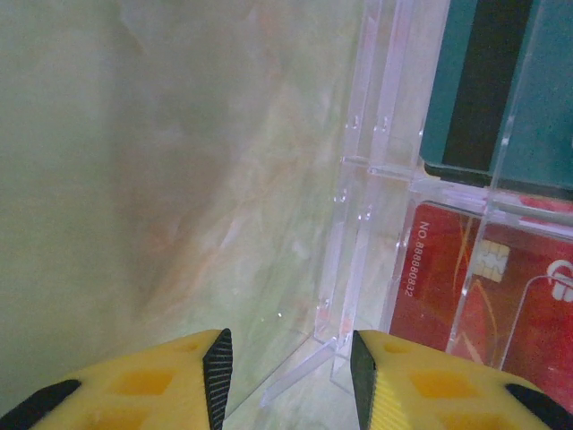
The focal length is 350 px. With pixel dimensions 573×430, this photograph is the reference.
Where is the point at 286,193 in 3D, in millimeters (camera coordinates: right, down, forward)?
(0, -8, 136)

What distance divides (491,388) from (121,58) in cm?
9.1

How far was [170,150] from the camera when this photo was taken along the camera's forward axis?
83mm

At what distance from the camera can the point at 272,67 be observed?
11.0 cm

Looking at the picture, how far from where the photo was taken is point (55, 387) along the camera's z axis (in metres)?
0.060

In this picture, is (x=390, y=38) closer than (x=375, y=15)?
No

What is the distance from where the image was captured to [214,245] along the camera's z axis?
0.106 meters

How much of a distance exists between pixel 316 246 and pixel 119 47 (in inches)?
4.92

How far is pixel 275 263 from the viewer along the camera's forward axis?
141 millimetres

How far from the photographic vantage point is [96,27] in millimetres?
63

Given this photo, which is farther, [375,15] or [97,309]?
[375,15]

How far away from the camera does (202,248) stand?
0.332 feet

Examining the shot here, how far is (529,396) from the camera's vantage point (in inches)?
2.31

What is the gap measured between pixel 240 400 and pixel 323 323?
7.9 cm

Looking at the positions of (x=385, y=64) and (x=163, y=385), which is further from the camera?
(x=385, y=64)

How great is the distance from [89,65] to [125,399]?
0.059 metres

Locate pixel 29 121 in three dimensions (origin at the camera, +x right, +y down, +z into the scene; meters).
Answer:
(-0.042, -0.015, 0.057)
